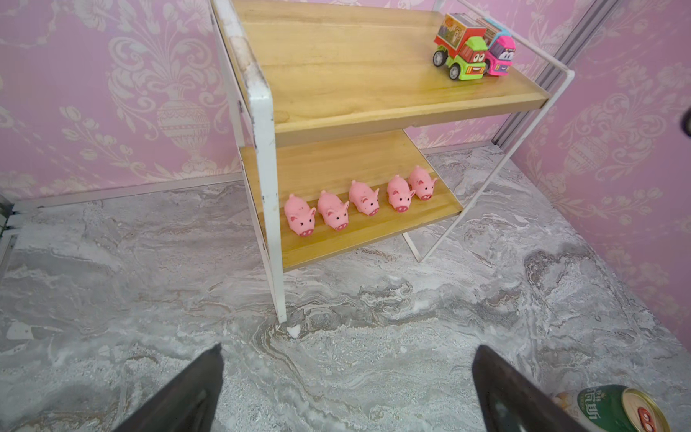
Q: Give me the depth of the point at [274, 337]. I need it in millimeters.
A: 399mm.
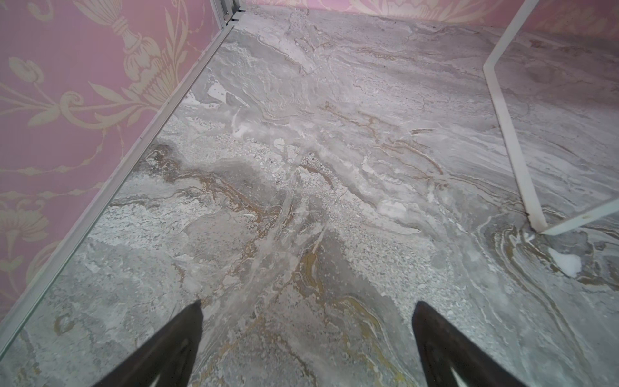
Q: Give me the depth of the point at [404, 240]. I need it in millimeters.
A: 175mm.
